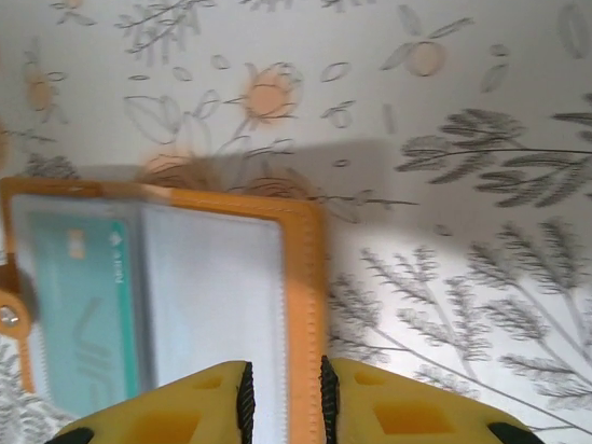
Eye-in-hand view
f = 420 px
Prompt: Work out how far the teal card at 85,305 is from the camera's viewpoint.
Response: 160 millimetres

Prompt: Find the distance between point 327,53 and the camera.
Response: 126 millimetres

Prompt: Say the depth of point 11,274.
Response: 179 millimetres

